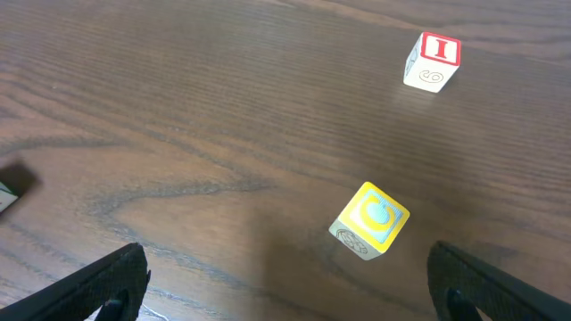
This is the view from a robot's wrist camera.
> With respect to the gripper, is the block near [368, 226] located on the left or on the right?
right
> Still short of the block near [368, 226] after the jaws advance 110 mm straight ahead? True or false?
False
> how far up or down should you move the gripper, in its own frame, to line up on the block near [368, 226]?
Down: 26 mm
